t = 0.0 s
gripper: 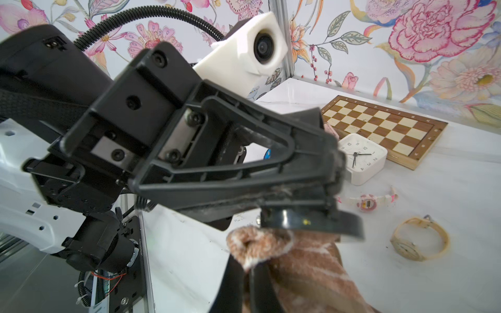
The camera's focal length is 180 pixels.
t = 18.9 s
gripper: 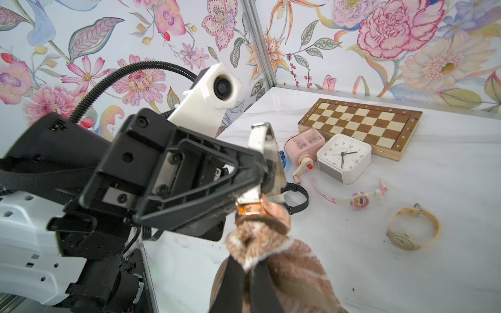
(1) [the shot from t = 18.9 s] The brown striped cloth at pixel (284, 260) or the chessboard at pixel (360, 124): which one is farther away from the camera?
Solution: The chessboard is deeper.
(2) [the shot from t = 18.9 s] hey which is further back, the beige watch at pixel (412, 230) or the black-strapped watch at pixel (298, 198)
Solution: The black-strapped watch is the more distant one.
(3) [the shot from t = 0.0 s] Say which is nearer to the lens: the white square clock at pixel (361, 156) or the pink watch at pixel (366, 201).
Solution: Should be the pink watch.
